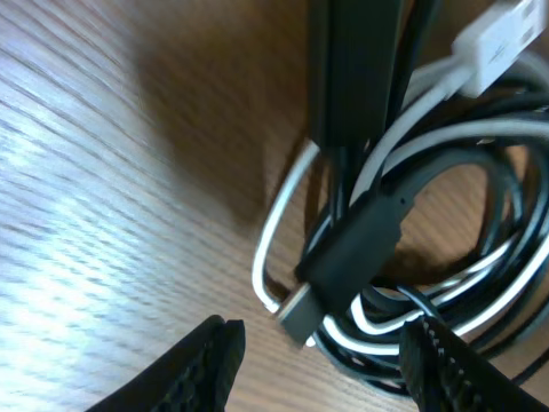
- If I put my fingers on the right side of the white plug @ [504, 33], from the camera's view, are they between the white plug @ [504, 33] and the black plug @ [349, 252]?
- No.
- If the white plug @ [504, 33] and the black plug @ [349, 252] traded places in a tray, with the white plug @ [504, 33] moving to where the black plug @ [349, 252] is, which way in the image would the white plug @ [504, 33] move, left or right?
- Left.
